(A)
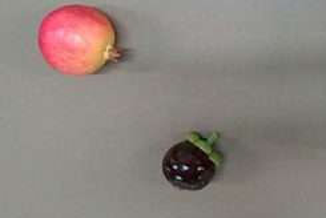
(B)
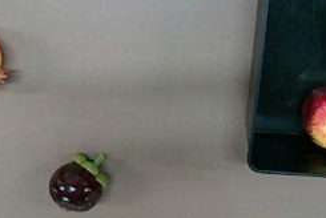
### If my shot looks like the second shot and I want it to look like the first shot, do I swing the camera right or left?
left

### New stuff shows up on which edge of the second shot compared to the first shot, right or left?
right

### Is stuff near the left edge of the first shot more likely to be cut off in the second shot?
yes

